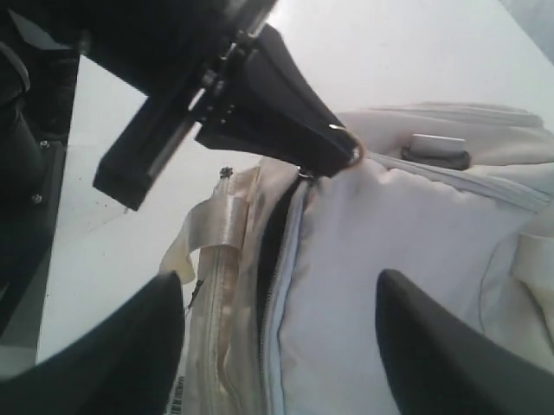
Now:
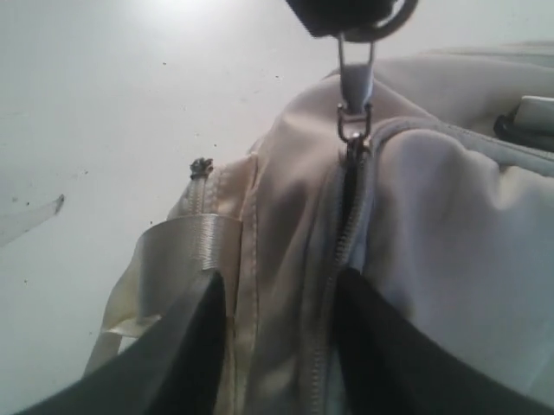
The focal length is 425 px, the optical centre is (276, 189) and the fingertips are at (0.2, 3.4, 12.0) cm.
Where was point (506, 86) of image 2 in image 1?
[407, 129]
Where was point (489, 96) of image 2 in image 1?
[396, 134]
